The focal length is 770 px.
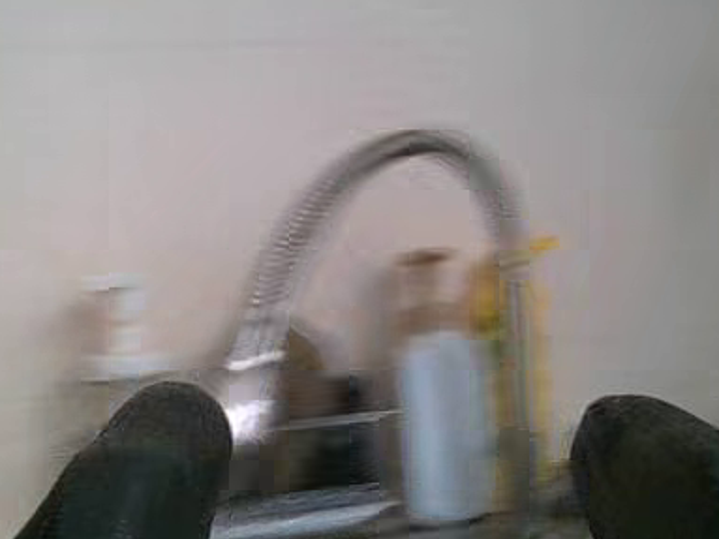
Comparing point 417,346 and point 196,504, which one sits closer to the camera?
point 196,504

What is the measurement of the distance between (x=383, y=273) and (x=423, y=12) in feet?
0.671

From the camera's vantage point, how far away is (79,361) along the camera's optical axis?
51.3 centimetres

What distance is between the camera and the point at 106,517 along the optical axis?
63mm

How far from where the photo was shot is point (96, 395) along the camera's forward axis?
0.489 metres

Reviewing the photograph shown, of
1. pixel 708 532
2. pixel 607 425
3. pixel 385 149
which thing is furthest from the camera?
pixel 385 149

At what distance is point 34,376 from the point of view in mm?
509

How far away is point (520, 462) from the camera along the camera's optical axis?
1.558 feet

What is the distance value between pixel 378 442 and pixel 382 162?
0.669 ft

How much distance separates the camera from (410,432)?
518mm

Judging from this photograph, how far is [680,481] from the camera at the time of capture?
76 mm

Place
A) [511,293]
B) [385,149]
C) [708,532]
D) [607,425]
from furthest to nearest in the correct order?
1. [511,293]
2. [385,149]
3. [607,425]
4. [708,532]

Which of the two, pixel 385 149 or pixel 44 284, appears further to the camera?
pixel 44 284

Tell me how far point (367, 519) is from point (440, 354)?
0.399 ft

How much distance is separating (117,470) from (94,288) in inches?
18.33

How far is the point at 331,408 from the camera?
480 millimetres

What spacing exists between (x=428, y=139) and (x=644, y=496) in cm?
36.0

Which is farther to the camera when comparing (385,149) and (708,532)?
(385,149)

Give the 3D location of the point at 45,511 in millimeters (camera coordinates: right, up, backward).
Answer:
(-27, -21, -64)

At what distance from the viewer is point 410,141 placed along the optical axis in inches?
16.47

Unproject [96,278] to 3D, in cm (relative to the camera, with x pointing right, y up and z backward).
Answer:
(-17.7, -0.7, -51.6)

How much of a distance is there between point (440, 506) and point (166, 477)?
47.4 cm

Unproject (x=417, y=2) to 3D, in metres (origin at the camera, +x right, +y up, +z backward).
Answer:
(0.044, 0.203, -0.605)
